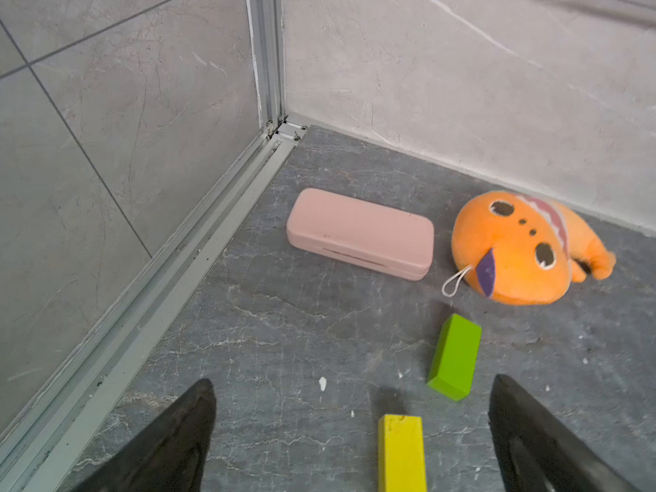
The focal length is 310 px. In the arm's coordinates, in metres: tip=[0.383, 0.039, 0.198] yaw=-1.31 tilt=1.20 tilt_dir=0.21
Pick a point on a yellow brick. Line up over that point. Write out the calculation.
Yellow brick: at (402, 460)
Going straight down, the gripper lands at: (322, 467)
Error right in the picture ≈ 0.055 m
Error up in the picture ≈ 0.002 m
Picture right, in the arm's axes = (cos(yaw), sin(yaw)) = (cos(-1.31), sin(-1.31)) = (0.258, -0.966)
Picture up, in the arm's axes = (-sin(yaw), cos(yaw)) = (0.966, 0.258)
Move = error right × picture right + error up × picture up = 0.055 × (0.258, -0.966) + 0.002 × (0.966, 0.258) = (0.016, -0.053) m
Target = tip + move = (0.383, 0.039) + (0.016, -0.053) = (0.399, -0.014) m
Distance to move = √(0.016² + (-0.053)²) = 0.055 m
Lined up to begin with (within 0.02 m)? 0.055 ≥ 0.02, so no
